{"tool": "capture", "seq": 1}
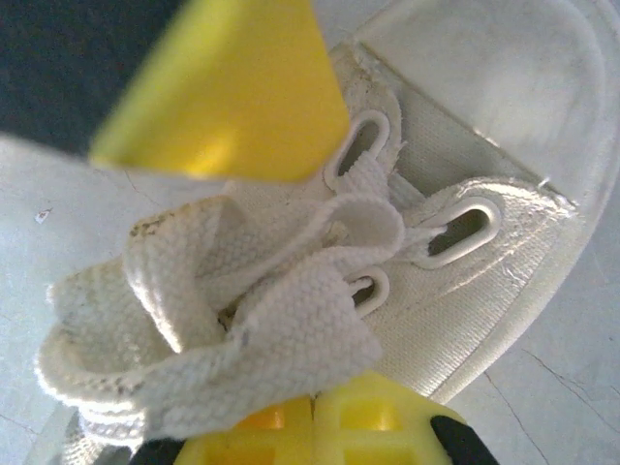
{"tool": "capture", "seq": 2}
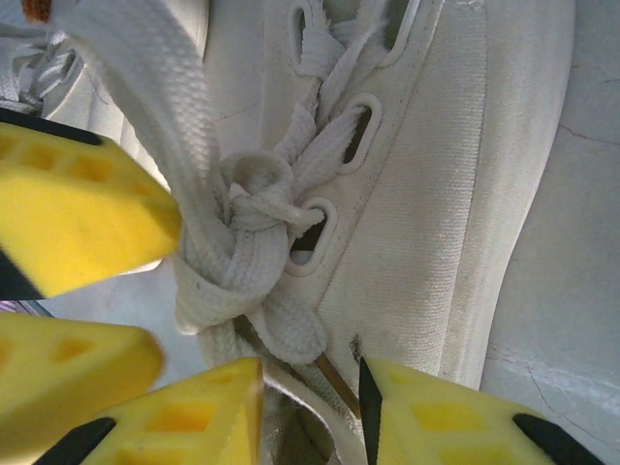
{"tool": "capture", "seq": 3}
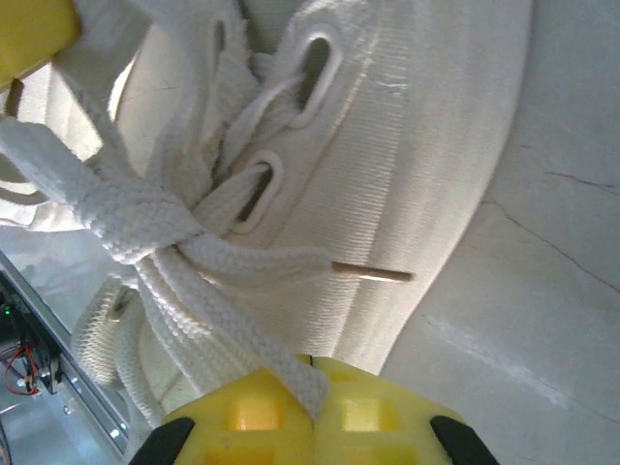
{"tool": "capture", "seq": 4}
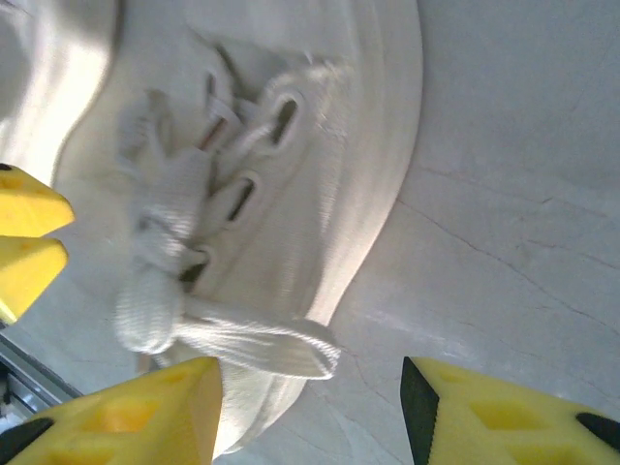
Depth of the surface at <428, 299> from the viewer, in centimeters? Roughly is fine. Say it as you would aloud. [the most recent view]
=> Seventeen centimetres.
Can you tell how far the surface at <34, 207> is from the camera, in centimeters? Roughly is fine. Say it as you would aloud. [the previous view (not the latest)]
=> Twenty-four centimetres.
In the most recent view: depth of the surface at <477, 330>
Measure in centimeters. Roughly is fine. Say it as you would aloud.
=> Sixteen centimetres.
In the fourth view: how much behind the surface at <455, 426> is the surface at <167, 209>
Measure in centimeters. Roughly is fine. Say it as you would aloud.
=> Seven centimetres.
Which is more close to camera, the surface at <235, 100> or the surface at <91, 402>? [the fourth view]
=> The surface at <91, 402>.
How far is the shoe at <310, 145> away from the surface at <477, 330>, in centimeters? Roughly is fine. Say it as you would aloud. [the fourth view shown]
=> Eleven centimetres.
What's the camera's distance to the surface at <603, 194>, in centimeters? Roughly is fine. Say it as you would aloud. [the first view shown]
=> Nine centimetres.
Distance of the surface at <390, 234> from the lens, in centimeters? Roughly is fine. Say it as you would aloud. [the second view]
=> Eleven centimetres.
